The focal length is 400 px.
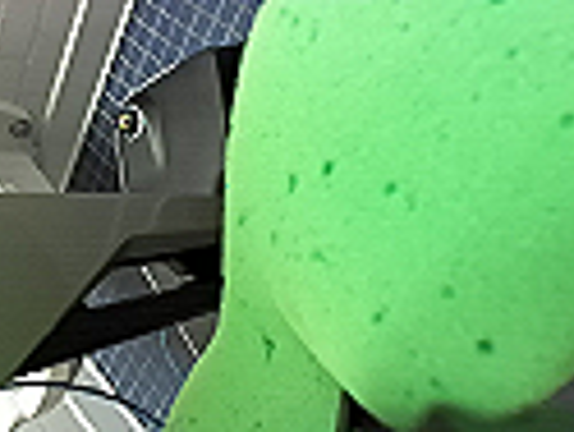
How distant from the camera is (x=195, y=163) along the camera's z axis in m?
0.580

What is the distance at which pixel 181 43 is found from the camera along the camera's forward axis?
980 mm

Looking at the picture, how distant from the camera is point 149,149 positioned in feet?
2.078

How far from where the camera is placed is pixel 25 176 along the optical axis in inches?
38.77

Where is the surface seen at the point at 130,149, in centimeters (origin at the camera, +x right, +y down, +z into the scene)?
(-24.6, -10.6, 65.6)

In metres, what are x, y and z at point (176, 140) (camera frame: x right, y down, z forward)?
(-0.161, -0.111, 0.603)

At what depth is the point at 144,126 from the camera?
0.635 meters

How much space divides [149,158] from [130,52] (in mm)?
583

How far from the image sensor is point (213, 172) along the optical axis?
55.9cm

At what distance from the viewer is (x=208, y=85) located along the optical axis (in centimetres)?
57.2

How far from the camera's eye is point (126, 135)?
2.157 feet

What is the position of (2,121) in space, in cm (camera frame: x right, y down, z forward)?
(-62.6, -20.8, 92.8)

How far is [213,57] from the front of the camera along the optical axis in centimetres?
57.0
